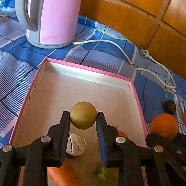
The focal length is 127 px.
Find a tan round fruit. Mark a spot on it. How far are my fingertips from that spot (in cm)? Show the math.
Where the fingertips would meet: at (81, 114), depth ≈ 13.1 cm
Tan round fruit: at (83, 114), depth ≈ 10.7 cm
Ahead = object depth - fingertip depth = 10.7 - 13.1 = -2.4 cm
Right of the fingertips ≈ 0.2 cm
Down from the fingertips ≈ -0.6 cm
Straight-line distance = sqrt(ahead^2 + right^2 + down^2) = sqrt((-2.4)^2 + 0.2^2 + (-0.6)^2) = 2.5 cm
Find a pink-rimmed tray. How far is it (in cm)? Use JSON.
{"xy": [83, 67], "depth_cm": 25.1}
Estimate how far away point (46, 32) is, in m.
0.28
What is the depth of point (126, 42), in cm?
43.5
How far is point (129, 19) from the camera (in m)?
0.41
